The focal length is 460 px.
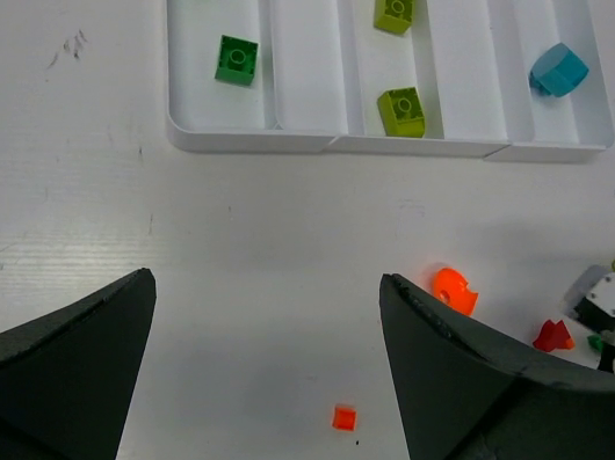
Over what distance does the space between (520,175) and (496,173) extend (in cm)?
3.1

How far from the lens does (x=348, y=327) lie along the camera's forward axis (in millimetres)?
398

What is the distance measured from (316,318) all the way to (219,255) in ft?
0.32

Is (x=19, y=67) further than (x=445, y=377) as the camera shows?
Yes

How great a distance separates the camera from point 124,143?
0.36 metres

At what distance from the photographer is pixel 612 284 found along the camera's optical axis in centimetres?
28.9

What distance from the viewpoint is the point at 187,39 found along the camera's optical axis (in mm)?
389

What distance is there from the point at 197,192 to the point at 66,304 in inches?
5.18

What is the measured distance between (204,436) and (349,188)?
0.791 ft

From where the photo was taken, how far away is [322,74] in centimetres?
42.5

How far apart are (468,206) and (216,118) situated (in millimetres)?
259

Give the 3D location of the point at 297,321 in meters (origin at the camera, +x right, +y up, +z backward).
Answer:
(-0.009, -0.077, -0.384)

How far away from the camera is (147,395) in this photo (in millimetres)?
337

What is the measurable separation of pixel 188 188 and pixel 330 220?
0.13 metres

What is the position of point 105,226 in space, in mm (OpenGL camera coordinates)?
(-158, 3, -346)

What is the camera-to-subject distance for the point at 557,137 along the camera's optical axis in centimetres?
50.9

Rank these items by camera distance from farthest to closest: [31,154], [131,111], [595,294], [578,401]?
[131,111] → [31,154] → [595,294] → [578,401]

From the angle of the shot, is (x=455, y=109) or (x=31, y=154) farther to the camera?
(x=455, y=109)

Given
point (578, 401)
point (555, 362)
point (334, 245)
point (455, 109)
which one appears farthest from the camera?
point (455, 109)

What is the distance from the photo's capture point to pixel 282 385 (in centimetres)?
37.1

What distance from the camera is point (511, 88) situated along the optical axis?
478mm

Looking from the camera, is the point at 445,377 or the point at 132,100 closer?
the point at 445,377

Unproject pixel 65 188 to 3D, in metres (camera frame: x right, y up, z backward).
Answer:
(-0.188, 0.032, -0.341)
